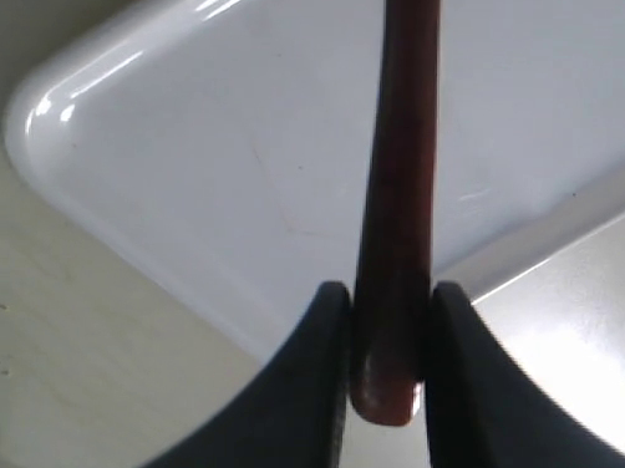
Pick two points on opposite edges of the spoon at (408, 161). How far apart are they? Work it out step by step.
Actual size ~ 1.1 cm
Edge pixels: (371, 158), (434, 163)
Size in the image = sqrt((434 - 371)**2 + (163 - 158)**2) = 63 px
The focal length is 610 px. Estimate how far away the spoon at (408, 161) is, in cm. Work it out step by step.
Distance = focal length * actual size / size in the image = 610 * 1.1 / 63 = 10.7 cm
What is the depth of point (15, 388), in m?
0.24
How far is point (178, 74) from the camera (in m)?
0.19
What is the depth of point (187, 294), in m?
0.24
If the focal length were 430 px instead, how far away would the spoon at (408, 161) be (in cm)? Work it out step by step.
Distance = focal length * actual size / size in the image = 430 * 1.1 / 63 = 7.5 cm
